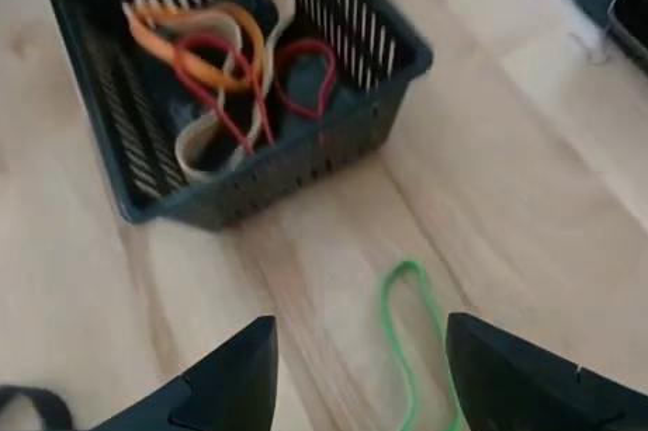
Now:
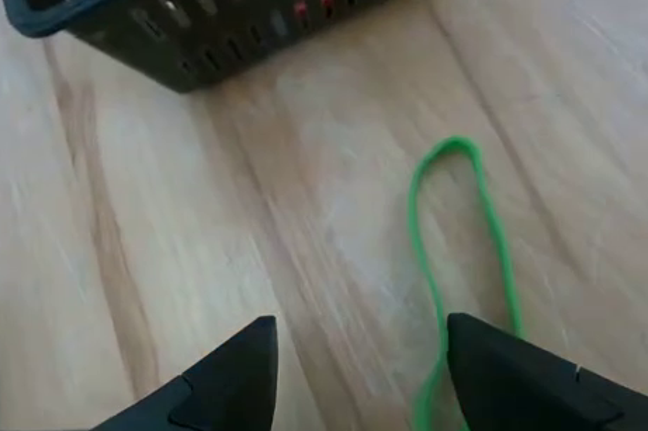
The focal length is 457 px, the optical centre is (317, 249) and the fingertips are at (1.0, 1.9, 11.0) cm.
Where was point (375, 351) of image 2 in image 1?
[362, 410]
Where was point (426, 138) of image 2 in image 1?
[387, 259]
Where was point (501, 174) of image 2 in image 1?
[441, 282]
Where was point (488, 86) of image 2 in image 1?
[426, 219]
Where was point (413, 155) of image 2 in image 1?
[380, 271]
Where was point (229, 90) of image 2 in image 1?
[247, 228]
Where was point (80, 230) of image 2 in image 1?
[141, 335]
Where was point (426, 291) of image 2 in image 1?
[398, 364]
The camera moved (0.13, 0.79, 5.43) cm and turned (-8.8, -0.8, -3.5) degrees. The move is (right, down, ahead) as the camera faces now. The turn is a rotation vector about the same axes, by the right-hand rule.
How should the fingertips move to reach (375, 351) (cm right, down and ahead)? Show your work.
Match in image 1: (362, 410)
Lens distortion: small
Corrected for the turn = (362, 410) rotated by (8.8, 0.8, 3.5) degrees = (359, 337)
Disparity in x = 359 - 375 = -16 px
Pixels from centre = 359 - 317 = 42 px
Depth = (focal length × move right - pixels from centre × move ahead) / disparity = (457 × 0.13 - 42 × 5.43) / (-16) = (59.41 - 228.06) / (-16) = -168.65 / (-16) = 10.5 cm
Right of the camera = (x - centre x) × depth / focal length = (375 - 317) × 10.5 / 457 = 1.3 cm
Down from the camera = (y - centre y) × depth / focal length = (351 - 249) × 10.5 / 457 = 2.3 cm
Offset = (right, down, depth) - fingertips = (1.3, 2.3, 10.5) - (1.0, 1.9, 11.0) = (0.3, 0.4, -0.5) cm
Would closing now pinch that exact spot? yes
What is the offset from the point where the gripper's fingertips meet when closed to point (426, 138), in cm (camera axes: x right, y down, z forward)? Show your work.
Match in image 1: (387, 259)
Lens distortion: small
Corrected for the turn = (387, 259) rotated by (8.8, 0.8, 3.5) degrees = (396, 193)
Disparity in y = 193 - 138 = 55 px
Pixels from centre = 193 - 249 = -56 px
Depth = (focal length × move down - pixels from centre × move ahead) / disparity = (457 × 0.79 - (-56) × 5.43) / 55 = (361.03 - (-304.08)) / 55 = 665.11 / 55 = 12.1 cm
Right of the camera = (x - centre x) × depth / focal length = (426 - 317) × 12.1 / 457 = 2.9 cm
Down from the camera = (y - centre y) × depth / focal length = (138 - 249) × 12.1 / 457 = -2.9 cm
Offset = (right, down, depth) - fingertips = (2.9, -2.9, 12.1) - (1.0, 1.9, 11.0) = (1.9, -4.8, 1.1) cm
Would closing now pinch that exact spot? no
